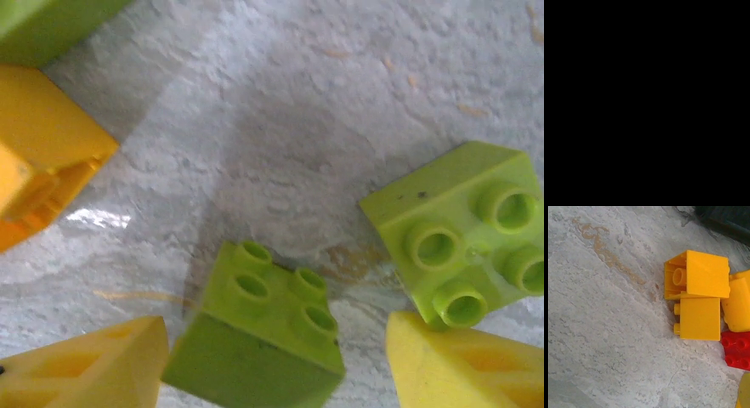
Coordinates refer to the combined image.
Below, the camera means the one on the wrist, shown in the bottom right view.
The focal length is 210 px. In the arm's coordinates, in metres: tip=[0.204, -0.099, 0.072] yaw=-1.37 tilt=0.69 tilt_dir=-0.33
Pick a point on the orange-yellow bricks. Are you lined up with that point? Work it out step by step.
Orange-yellow bricks: at (697, 274)
Going straight down, the gripper lands at: (600, 367)
Gap right in the picture ≈ 0.061 m
Gap up in the picture ≈ 0.065 m
Picture right, in the arm's axes = (cos(yaw), sin(yaw)) = (cos(-1.37), sin(-1.37)) = (0.199, -0.980)
Picture up, in the arm's axes = (-sin(yaw), cos(yaw)) = (0.980, 0.199)
Move = gap right * picture right + gap up * picture up = 0.061 * (0.199, -0.980) + 0.065 * (0.980, 0.199) = (0.076, -0.047) m
Goal = tip + move = (0.204, -0.099) + (0.076, -0.047) = (0.280, -0.146) m
Length of the move = sqrt(0.076^2 + (-0.047)^2) = 0.089 m
Lined up (within 0.02 m)? 0.089 >= 0.02, so no
